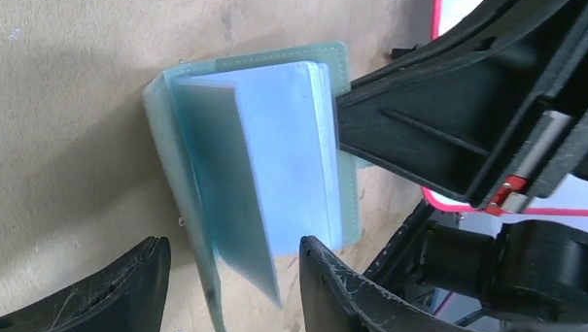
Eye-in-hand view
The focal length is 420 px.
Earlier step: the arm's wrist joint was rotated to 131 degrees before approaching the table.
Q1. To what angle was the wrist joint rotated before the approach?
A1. 131 degrees

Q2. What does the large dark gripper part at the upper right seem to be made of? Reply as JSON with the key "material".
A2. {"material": "plastic"}

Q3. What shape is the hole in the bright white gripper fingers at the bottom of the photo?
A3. The gripper fingers at the bottom are black, not white, and no hole is visible in them.

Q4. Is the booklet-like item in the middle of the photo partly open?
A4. Yes, it's partly open.

Q5. Please tell me the depth of the surface at column 498, row 144 as seen from the camera.
A5. Roughly 7.0 inches.

